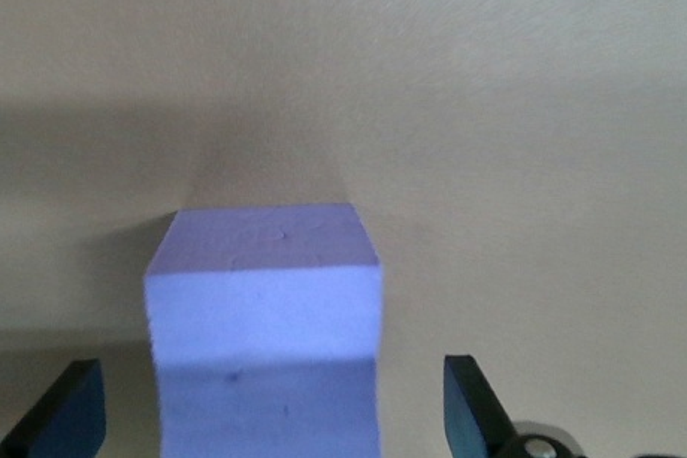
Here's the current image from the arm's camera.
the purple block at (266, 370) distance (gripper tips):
2.1 cm.
